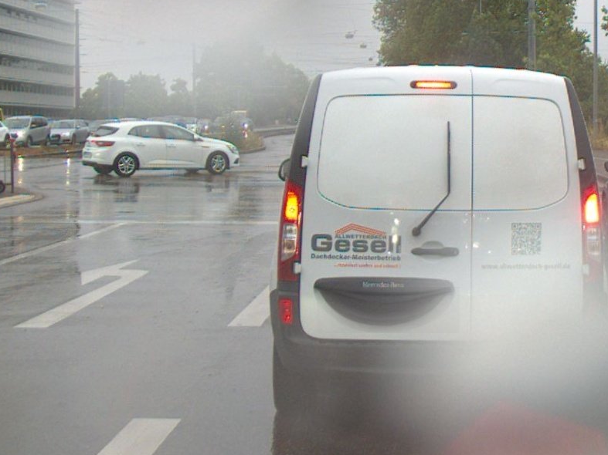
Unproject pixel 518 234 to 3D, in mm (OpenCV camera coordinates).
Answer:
(1057, 41, 6110)

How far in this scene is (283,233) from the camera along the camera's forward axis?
20.4ft

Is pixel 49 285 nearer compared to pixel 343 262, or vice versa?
pixel 343 262

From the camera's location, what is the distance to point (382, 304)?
6.22 metres

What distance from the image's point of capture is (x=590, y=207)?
6061 mm

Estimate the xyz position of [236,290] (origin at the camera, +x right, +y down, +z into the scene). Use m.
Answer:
(-0.33, 0.29, 6.23)

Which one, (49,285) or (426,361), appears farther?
(49,285)

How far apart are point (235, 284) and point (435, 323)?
1.00m

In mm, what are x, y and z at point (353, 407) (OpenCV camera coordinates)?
(245, 828, 6120)

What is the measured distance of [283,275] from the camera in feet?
20.5

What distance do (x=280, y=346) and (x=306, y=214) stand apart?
2.04 ft

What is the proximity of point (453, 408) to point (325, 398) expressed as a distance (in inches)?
24.6

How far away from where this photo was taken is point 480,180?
19.9 ft

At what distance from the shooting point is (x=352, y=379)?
20.2 ft

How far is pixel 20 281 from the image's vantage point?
12457 mm

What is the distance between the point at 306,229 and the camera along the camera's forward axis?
6.24 m

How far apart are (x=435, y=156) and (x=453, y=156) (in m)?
0.09

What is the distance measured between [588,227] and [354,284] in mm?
1191

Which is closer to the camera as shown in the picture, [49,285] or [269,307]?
[269,307]

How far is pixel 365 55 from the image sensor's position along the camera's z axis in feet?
20.2

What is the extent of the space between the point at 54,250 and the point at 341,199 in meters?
9.74
